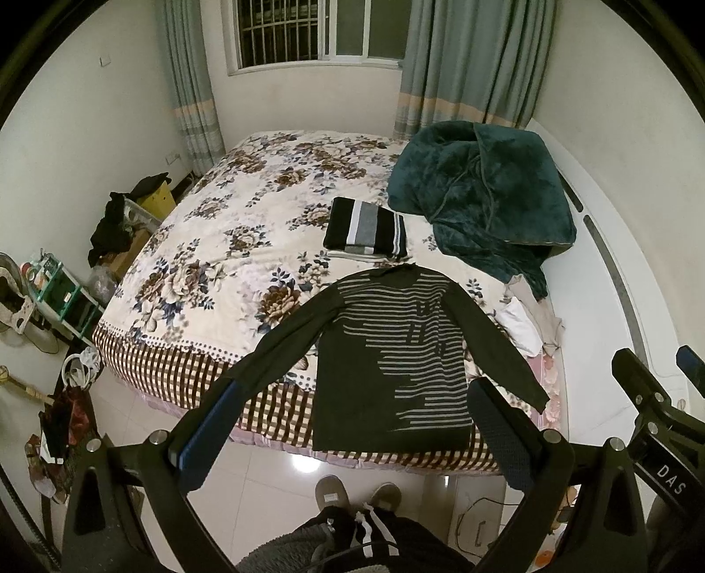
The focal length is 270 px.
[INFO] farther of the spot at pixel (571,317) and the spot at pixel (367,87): the spot at pixel (367,87)
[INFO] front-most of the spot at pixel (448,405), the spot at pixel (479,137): the spot at pixel (448,405)
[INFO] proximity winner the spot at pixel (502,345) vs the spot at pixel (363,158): the spot at pixel (502,345)
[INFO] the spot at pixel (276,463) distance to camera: 93.3cm
